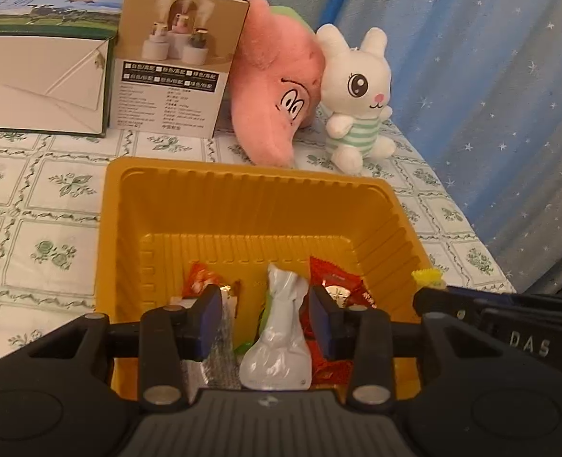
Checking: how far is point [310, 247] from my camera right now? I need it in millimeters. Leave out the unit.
360
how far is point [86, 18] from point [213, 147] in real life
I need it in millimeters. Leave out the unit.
223
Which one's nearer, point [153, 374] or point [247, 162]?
point [153, 374]
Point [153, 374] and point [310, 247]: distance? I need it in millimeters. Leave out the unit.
298
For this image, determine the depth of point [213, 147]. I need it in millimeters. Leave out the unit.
427
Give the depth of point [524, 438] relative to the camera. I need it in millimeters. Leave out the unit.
43
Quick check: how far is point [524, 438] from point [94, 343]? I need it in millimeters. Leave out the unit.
94
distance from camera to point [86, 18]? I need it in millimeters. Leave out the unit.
302
